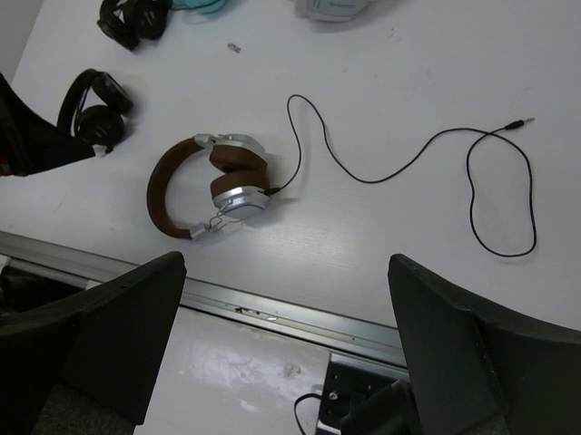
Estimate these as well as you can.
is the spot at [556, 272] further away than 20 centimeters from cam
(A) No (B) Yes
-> B
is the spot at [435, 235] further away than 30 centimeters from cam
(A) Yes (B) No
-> A
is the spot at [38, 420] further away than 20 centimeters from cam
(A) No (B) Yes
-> A
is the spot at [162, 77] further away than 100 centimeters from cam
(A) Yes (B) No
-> B
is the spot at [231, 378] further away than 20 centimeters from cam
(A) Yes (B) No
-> A
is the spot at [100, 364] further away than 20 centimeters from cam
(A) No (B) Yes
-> A
